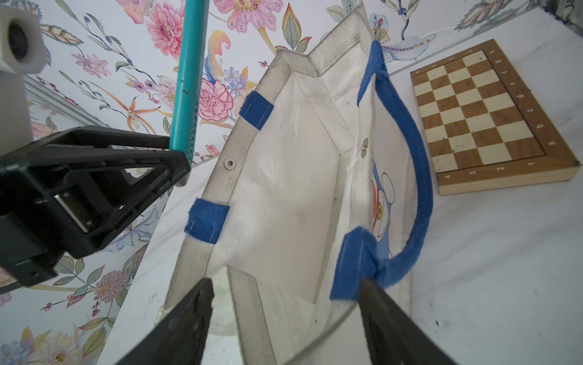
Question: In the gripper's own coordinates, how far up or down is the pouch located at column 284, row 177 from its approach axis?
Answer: 1.7 inches down

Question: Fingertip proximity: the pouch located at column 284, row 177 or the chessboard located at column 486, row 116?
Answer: the pouch

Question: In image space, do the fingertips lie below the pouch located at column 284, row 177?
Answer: yes

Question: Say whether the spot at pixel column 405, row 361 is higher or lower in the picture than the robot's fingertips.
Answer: lower

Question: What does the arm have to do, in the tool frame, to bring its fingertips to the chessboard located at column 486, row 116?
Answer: 11.0 inches to the right, 1.2 inches up, 9.0 inches forward

